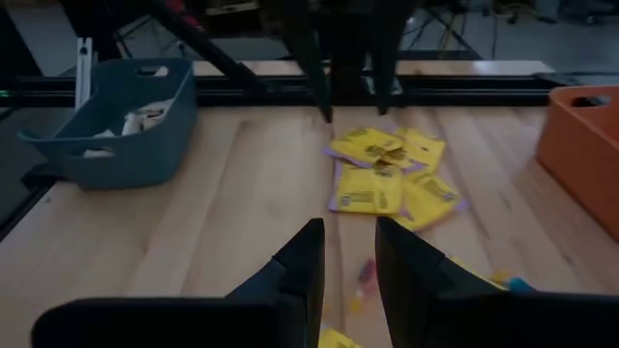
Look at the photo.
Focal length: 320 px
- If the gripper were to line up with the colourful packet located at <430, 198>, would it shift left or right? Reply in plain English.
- Right!
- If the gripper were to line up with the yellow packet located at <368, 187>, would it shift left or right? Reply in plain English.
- Right!
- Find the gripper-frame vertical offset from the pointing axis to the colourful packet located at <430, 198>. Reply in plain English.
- You'd move 3.3 inches down.
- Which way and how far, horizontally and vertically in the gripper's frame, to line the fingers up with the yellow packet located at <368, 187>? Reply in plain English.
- You'd move 2.0 inches right and 3.0 inches down.
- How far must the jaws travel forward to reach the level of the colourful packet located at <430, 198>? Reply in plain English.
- Approx. 8.1 inches.
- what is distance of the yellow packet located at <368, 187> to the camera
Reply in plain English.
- I'd say 13.5 inches.
